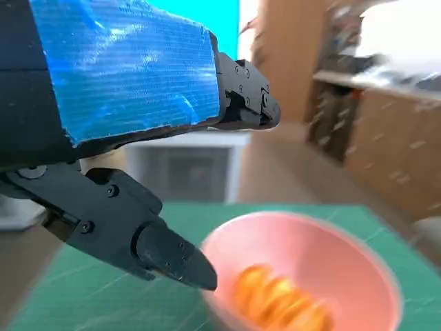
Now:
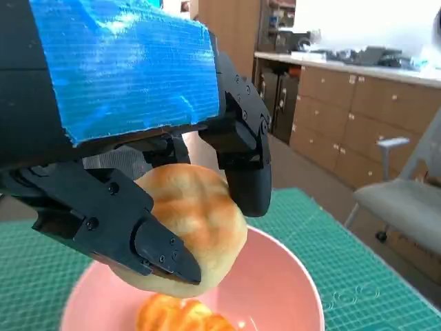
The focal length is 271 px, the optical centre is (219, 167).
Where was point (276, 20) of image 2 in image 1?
[338, 43]
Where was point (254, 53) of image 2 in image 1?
[313, 75]
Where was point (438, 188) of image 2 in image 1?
out of view
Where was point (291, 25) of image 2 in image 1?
[354, 49]
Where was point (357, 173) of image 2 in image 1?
[419, 205]
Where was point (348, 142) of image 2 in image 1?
[411, 171]
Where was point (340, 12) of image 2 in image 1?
[410, 37]
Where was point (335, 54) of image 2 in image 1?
[402, 79]
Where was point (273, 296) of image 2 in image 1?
[346, 287]
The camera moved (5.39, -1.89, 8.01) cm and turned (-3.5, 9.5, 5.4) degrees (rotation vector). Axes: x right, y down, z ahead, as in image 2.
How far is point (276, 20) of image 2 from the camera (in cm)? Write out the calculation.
Same point in image 1: (338, 43)
Lens distortion: small
With the camera's turn undone = (338, 43) rotated by (3.5, -9.5, -5.4) degrees = (278, 21)
Parallax in x = 278 − 276 = 2 px, too small to triangulate
Depth by eye ≈ 319.3 cm
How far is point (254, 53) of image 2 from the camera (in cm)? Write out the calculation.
Same point in image 1: (313, 75)
Lens distortion: small
With the camera's turn undone = (313, 75) rotated by (3.5, -9.5, -5.4) degrees = (257, 54)
Parallax in x = 257 − 254 = 3 px, too small to triangulate
Depth by eye ≈ 322.6 cm
